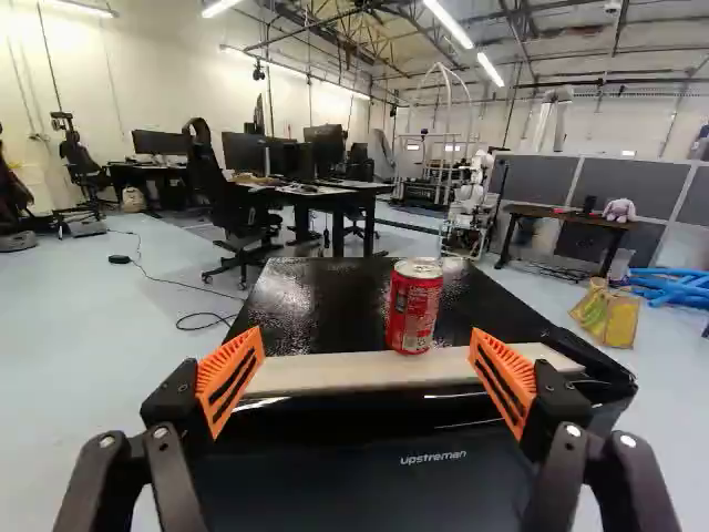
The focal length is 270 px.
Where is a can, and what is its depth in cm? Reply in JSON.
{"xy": [413, 309], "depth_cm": 28.9}
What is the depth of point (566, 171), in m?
2.89
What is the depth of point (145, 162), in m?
4.53
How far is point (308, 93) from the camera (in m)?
6.56
